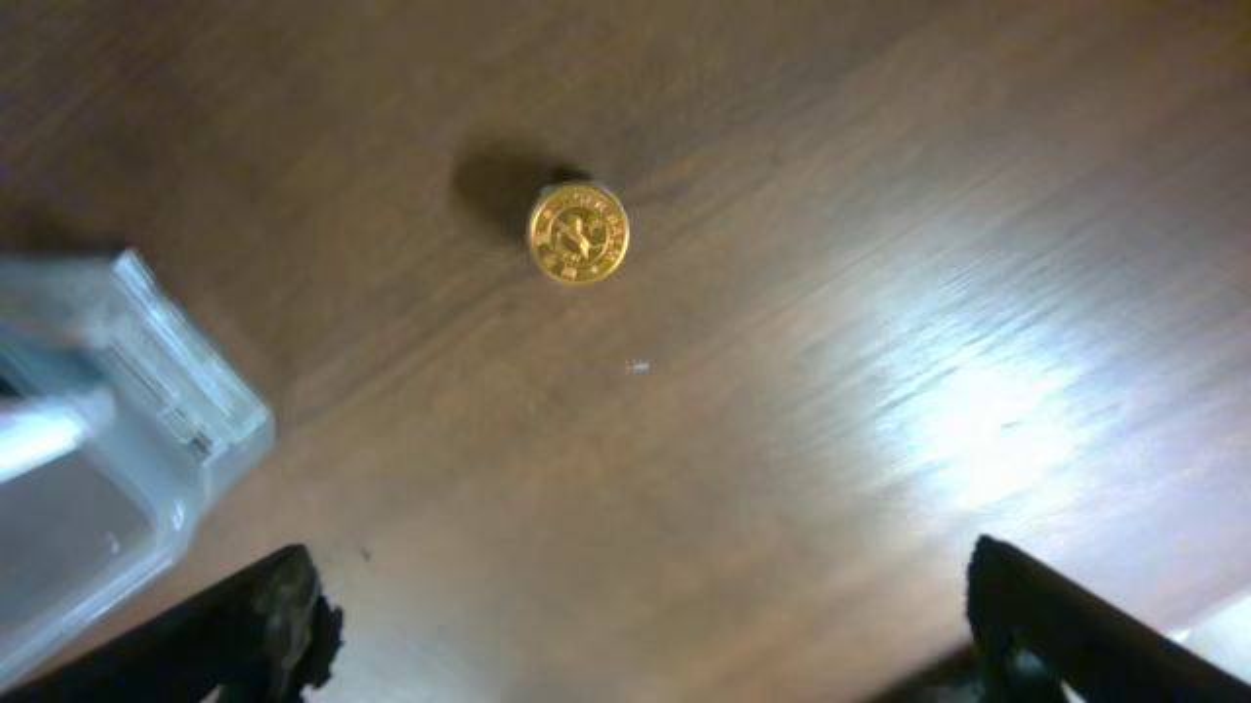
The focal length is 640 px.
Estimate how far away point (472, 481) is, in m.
0.327
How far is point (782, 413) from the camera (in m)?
0.324
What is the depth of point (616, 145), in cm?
28.7
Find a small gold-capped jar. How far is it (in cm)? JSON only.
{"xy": [579, 223], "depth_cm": 24.4}
